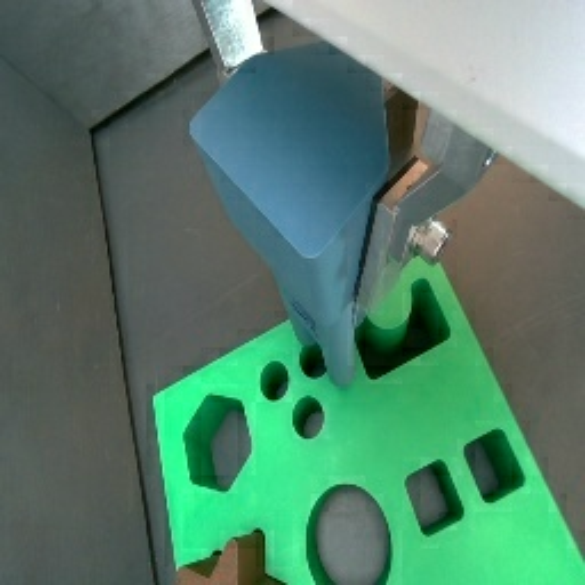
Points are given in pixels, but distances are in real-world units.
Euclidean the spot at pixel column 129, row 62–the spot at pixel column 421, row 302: 40.7 cm
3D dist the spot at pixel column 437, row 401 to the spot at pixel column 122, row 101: 44.4 cm
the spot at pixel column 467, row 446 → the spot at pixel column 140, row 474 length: 27.0 cm
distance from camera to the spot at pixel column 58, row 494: 26.8 cm
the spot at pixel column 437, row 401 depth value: 23.5 cm
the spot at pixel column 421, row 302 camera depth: 28.5 cm
